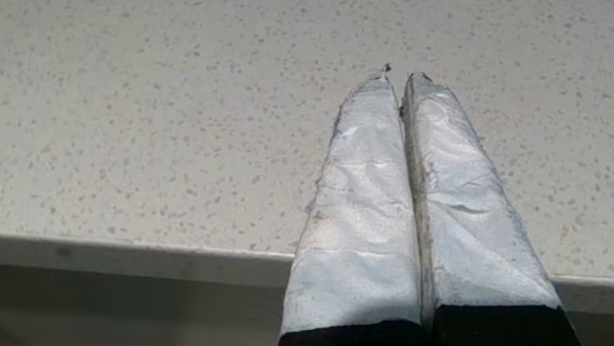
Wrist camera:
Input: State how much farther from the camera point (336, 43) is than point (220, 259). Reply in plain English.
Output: 0.062m.
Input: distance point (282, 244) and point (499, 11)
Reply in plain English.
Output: Around 0.201m.
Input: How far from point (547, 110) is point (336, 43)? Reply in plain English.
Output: My estimate is 0.126m.
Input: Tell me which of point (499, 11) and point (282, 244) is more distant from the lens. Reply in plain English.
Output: Point (499, 11), it's more distant.
